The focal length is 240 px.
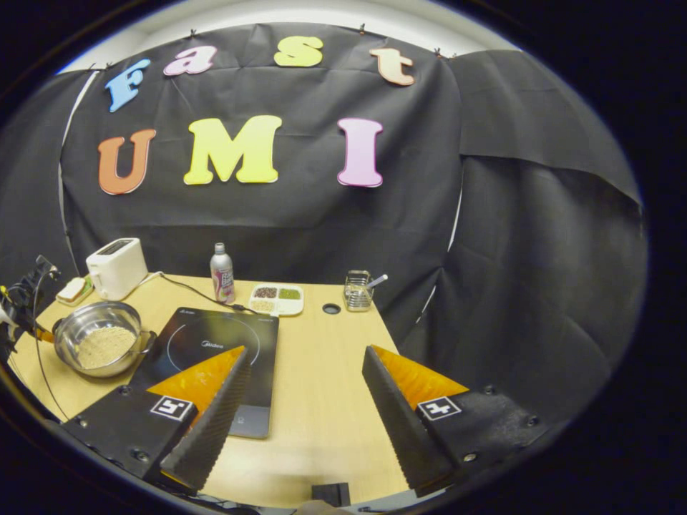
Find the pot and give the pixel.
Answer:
[99, 347]

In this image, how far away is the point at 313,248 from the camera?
85.3 centimetres

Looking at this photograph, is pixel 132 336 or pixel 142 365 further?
pixel 132 336

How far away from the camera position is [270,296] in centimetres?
65.7

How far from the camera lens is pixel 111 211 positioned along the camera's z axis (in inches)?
22.96

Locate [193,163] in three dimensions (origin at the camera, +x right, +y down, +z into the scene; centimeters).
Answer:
(-52.3, -39.9, 64.3)

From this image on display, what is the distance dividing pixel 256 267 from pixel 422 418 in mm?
855

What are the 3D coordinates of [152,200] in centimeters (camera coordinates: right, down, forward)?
(-71.4, -26.1, 63.7)

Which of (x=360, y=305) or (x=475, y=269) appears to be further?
(x=475, y=269)

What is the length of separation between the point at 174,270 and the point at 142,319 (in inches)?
14.53

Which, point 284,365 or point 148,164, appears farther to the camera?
point 148,164

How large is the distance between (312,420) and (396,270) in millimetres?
737

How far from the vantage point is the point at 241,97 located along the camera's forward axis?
611 mm

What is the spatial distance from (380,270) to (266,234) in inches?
18.49

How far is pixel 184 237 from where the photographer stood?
0.722 metres

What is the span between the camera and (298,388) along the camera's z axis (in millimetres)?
364

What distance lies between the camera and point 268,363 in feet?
1.212

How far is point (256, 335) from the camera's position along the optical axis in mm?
441

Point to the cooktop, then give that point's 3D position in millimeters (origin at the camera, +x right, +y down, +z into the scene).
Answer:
[212, 350], at (-252, 211, 372)
